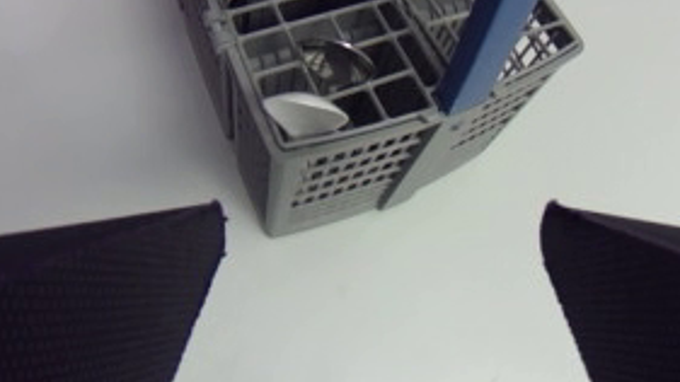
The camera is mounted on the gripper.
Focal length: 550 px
* **farther from lens, pixel column 364, row 168 or pixel column 649, row 175:** pixel column 649, row 175
* **camera-to-pixel column 410, row 218 distance (cm):** 31
* **pixel column 448, row 240 z-depth (cm):** 31
* **estimated depth of pixel column 141, row 110 (cm):** 31
* **pixel column 649, row 175 / pixel column 141, row 110 distance (cm):** 34
* **pixel column 3, row 141 observed depth (cm):** 29
